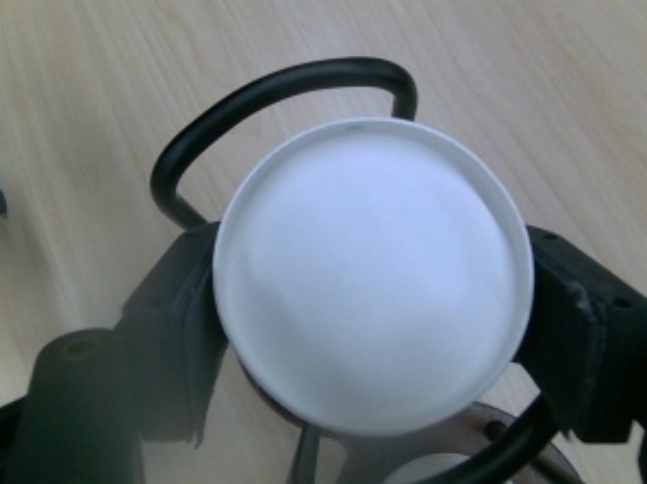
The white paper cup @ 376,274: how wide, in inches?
2.0 in.
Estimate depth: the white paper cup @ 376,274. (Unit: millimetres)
77 mm.
